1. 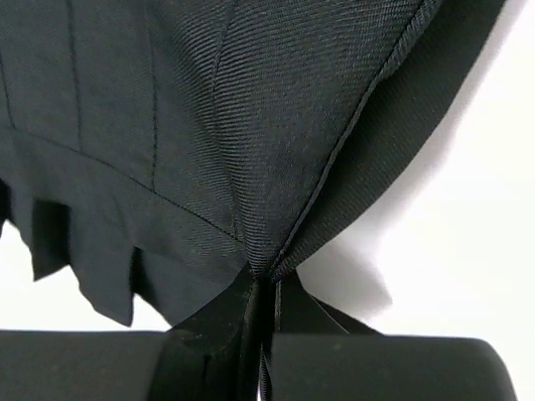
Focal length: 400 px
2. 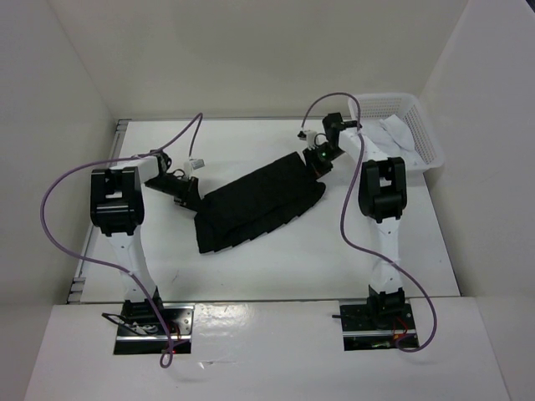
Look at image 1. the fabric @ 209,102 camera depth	128 millimeters
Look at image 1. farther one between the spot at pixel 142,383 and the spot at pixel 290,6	the spot at pixel 290,6
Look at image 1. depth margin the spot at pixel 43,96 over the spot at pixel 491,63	69 millimeters
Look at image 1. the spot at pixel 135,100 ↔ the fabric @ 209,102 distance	42 millimeters
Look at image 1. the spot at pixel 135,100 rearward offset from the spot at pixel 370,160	42 millimeters
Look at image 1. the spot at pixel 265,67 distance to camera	110 millimeters
